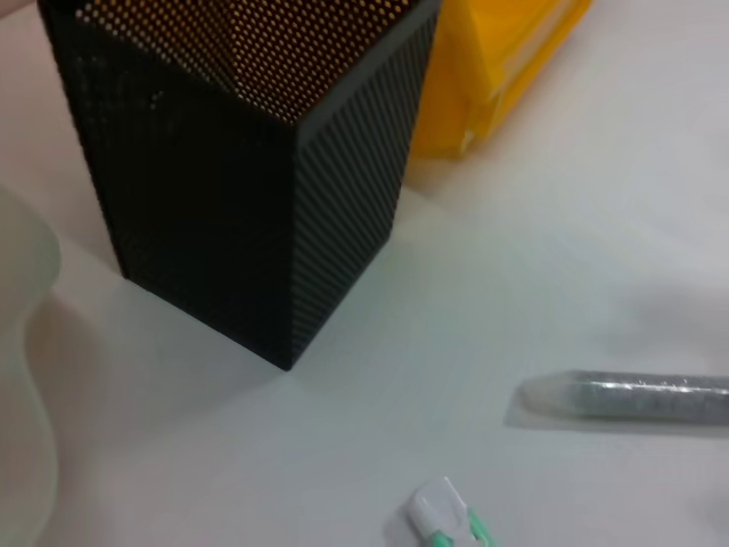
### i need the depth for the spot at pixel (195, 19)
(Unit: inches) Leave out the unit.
8.2

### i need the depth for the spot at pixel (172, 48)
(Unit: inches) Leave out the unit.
8.1

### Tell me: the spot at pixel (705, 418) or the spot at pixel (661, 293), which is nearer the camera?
spot at pixel (705, 418)

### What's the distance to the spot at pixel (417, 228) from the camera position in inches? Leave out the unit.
10.6

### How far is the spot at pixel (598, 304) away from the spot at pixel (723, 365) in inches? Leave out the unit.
1.8

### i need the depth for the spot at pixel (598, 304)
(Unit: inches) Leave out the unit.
10.0

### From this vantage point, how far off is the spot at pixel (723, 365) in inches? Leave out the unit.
9.6

